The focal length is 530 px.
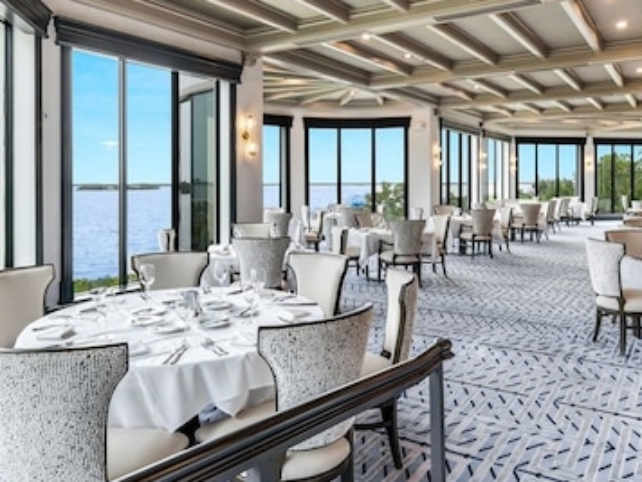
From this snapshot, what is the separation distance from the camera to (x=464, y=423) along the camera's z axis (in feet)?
11.4

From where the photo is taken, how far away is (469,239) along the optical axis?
11.1 m

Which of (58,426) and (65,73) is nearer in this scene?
(58,426)

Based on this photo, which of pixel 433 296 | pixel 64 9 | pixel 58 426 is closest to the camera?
pixel 58 426

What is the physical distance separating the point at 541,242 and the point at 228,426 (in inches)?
493

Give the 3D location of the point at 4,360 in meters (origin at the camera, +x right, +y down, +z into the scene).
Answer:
(-1.01, 0.37, 1.80)

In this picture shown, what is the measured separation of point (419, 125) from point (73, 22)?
9481 millimetres

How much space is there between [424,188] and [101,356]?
1225 cm

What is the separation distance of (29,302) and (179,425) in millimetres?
1828

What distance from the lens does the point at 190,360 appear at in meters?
2.35

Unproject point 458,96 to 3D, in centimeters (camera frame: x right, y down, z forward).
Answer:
(345, -362, 1276)

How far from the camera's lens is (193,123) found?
7.67m

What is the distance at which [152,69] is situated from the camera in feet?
21.1

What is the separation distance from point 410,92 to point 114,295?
954 centimetres

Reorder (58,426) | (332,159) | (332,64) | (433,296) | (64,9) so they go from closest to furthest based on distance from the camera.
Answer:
1. (58,426)
2. (64,9)
3. (433,296)
4. (332,64)
5. (332,159)

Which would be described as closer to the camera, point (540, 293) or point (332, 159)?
point (540, 293)

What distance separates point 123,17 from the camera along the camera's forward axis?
5.70m

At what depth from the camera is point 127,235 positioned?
6259mm

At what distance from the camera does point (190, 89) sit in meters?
7.59

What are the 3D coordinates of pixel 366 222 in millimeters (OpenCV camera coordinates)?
(875, -367, 9857)

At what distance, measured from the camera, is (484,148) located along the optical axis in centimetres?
1703

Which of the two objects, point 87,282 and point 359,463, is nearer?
point 359,463

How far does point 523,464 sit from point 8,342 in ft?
10.0
